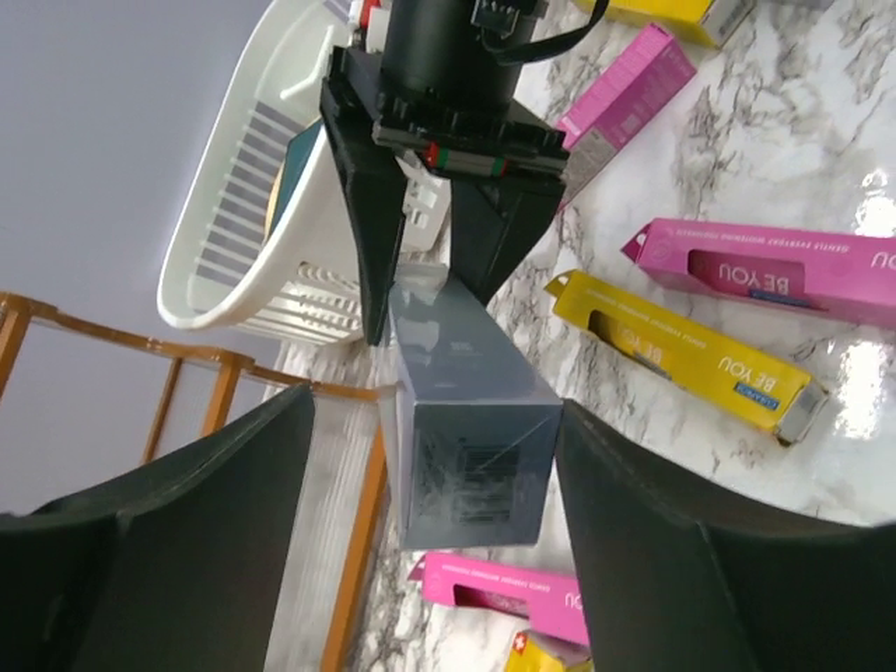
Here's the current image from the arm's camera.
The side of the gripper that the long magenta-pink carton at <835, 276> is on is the right.
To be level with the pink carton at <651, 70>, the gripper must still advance 30.5 centimetres.
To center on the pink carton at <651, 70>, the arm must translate right.
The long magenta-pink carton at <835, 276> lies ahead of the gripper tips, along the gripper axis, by 10.7 centimetres.
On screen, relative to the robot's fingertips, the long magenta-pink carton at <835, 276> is higher.
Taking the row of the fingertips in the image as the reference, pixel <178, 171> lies above it.
